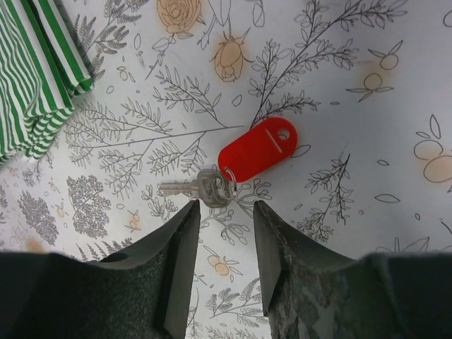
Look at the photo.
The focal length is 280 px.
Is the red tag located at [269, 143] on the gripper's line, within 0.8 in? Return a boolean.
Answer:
False
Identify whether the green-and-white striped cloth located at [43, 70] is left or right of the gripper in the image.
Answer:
In this image, the green-and-white striped cloth located at [43, 70] sits on the gripper's left.
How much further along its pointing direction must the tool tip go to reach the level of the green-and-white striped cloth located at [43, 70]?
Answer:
Along where the gripper points, the separation between its tips and the green-and-white striped cloth located at [43, 70] is 7.2 cm.
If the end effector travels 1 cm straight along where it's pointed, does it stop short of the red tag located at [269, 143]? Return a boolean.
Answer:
True
